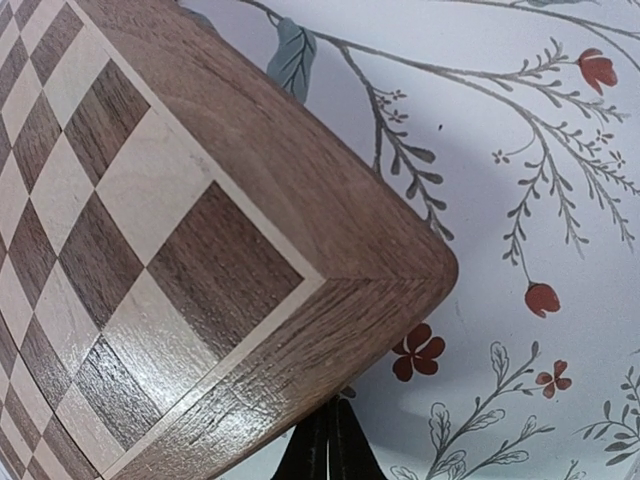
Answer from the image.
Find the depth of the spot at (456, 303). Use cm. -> around 8.7 cm
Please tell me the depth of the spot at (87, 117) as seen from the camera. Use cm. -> around 8.3 cm
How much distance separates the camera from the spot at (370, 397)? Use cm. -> around 9.3 cm
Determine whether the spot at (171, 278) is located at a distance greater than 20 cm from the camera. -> no
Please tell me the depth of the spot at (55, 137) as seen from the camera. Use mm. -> around 87 mm
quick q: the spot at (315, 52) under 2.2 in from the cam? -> no
